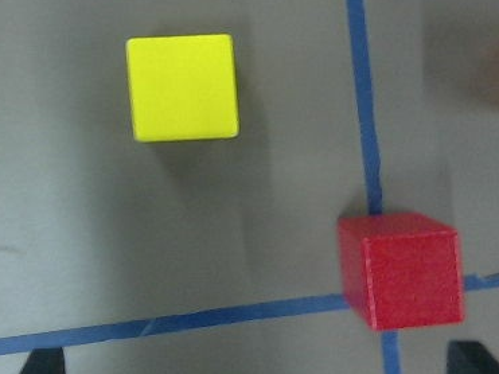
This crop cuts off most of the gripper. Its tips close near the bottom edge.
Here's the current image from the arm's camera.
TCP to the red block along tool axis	5.8 inches
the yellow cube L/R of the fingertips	left
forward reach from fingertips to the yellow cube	5.7 inches
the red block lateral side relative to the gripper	right
